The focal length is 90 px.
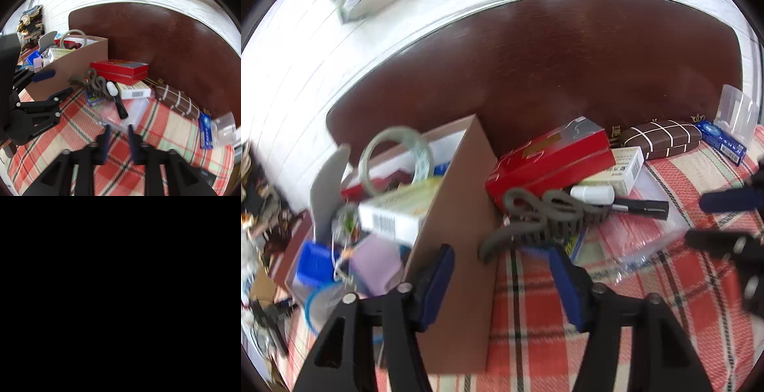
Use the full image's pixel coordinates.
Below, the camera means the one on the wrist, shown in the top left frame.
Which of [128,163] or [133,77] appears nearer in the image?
[128,163]

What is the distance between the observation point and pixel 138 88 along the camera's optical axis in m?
0.174

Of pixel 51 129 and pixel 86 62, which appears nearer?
pixel 51 129

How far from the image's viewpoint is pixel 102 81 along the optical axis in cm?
19.0

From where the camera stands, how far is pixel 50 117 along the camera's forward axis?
0.093 meters

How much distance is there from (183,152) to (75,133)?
0.230m

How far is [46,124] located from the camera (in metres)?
0.086

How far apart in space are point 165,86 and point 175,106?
5.9cm

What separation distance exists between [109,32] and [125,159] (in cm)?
31.8

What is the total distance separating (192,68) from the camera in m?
0.153

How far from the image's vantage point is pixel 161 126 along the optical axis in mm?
179

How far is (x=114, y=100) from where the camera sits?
0.570 ft

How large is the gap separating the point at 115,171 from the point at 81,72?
23.0 centimetres

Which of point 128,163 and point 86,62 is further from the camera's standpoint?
point 86,62

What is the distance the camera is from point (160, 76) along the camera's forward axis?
0.731 ft

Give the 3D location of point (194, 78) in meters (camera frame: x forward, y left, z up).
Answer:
(0.164, -0.181, 0.059)

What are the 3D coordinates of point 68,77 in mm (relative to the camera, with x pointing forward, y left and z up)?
(186, 120, 60)
